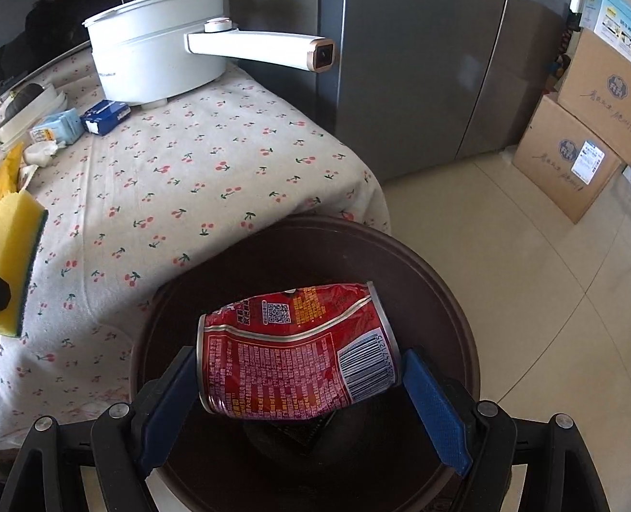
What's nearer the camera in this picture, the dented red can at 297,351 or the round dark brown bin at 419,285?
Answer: The dented red can is closer.
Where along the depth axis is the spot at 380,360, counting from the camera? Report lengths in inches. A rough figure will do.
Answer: The spot at 380,360 sits about 4 inches away.
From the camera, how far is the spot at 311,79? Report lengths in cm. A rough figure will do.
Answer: It's roughly 46 centimetres from the lens.
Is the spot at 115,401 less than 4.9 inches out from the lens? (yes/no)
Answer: No.
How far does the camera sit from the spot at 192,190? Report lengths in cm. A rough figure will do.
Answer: Depth: 24 centimetres.
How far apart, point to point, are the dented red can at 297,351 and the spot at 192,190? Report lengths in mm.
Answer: It comes to 183 millimetres.
